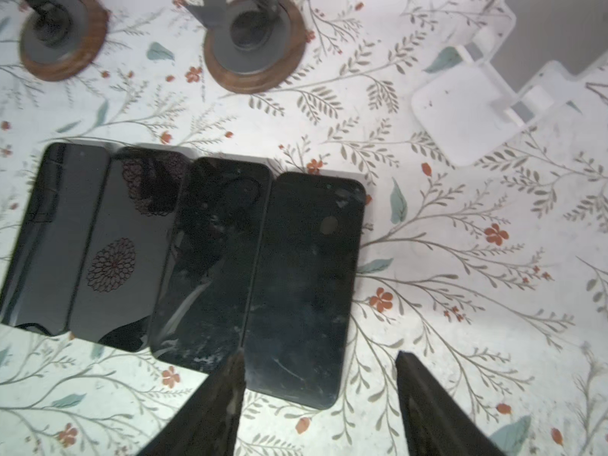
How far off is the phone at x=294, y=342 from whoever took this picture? It's about 6.8in away.
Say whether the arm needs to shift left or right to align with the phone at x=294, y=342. Left, no doubt.
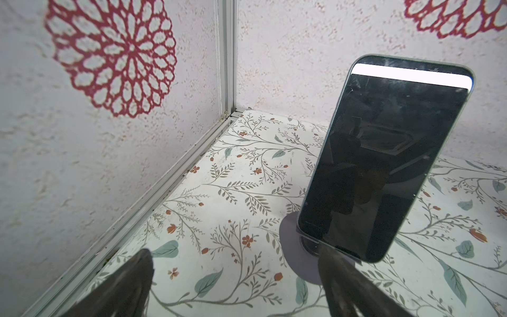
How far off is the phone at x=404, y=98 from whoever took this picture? It's about 4.9in away.
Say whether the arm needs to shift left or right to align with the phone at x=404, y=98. Right, no doubt.
